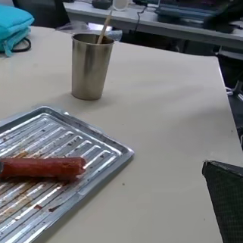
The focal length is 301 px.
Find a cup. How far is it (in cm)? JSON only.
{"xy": [90, 67], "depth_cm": 42.7}
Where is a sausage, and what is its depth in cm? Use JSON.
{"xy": [41, 168], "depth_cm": 28.2}
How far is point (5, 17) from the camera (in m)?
0.635
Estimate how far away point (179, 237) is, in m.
0.233
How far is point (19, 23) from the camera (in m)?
0.646
